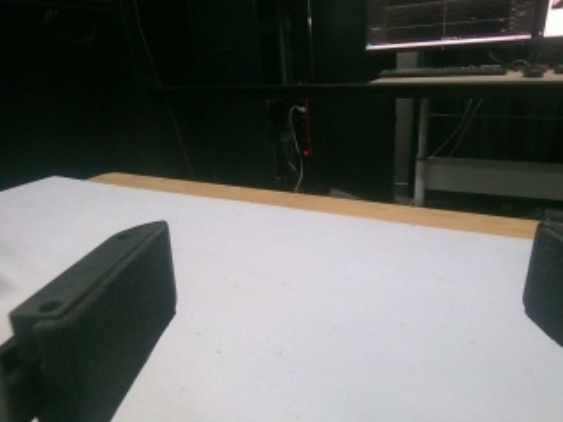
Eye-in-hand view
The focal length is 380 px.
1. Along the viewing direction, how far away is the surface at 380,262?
Close to 33.7 cm.
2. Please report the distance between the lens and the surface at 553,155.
Around 179.0 cm.
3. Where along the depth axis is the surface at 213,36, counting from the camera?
Looks like 157.4 cm.
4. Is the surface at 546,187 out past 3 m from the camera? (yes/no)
no
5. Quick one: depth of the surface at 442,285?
29.7 cm from the camera.
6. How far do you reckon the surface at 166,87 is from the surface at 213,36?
Just about 29.7 cm.
